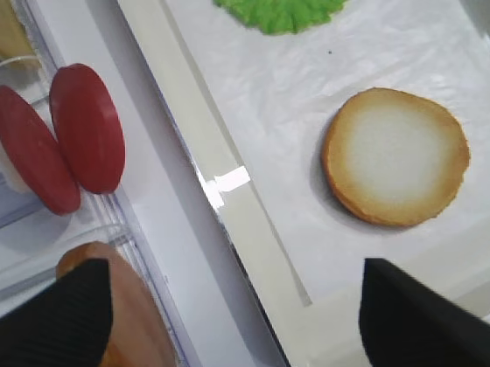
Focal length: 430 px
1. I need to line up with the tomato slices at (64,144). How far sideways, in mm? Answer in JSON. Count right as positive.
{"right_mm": -113}
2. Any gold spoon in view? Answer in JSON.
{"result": false}
